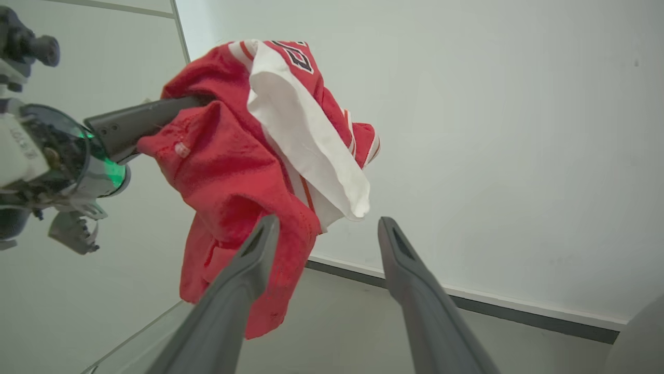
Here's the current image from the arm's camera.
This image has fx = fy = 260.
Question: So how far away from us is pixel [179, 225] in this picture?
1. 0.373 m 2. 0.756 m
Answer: 2

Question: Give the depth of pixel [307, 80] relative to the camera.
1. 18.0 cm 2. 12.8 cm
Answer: 1

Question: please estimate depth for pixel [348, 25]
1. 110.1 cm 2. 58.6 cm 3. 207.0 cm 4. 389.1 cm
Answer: 2

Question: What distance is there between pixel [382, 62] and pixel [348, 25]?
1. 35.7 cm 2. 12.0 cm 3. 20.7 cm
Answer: 2

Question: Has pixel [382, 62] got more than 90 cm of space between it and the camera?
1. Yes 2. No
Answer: 2

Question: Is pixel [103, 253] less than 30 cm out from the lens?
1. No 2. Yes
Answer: 1

